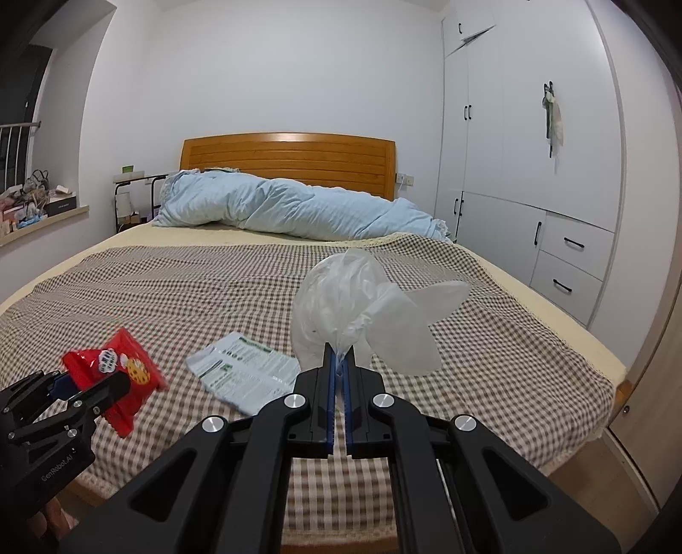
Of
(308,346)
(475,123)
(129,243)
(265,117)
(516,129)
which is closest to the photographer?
(308,346)

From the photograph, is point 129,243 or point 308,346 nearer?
point 308,346

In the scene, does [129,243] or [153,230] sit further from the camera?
[153,230]

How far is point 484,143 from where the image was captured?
1392mm

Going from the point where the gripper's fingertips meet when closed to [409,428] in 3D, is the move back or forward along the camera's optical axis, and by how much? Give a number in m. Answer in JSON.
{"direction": "back", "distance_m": 0.063}

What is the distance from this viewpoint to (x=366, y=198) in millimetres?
1052

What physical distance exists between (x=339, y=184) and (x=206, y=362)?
189.2cm

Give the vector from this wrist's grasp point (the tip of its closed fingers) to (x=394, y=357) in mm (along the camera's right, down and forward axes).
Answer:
(30, 6, 11)

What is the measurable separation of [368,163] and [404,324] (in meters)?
2.068

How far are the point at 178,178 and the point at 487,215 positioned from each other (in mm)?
1939

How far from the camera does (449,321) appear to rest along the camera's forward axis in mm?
480

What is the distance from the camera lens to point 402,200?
111.8 cm

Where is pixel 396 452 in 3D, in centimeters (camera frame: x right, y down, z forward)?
(1.5, 4.6, 5.9)

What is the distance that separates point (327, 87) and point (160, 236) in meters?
1.737

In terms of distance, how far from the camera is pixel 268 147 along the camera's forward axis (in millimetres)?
1815

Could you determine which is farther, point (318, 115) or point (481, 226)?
point (318, 115)

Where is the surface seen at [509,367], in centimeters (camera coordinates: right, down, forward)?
(27.3, 13.7, 34.2)

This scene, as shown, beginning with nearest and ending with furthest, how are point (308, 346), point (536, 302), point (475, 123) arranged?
point (308, 346) → point (536, 302) → point (475, 123)

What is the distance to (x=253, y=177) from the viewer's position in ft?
4.081

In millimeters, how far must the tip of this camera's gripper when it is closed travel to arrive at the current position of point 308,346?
17

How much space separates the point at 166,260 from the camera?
677 mm

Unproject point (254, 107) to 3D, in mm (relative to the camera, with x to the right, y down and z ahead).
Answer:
(-694, -1430, 1716)

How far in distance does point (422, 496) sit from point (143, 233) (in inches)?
57.05

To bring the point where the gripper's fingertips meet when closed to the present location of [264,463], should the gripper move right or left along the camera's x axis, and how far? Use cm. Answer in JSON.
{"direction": "left", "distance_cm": 2.0}

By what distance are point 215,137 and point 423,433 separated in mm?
2302

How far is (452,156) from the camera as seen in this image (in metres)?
1.846

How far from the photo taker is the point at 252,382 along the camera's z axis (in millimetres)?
293
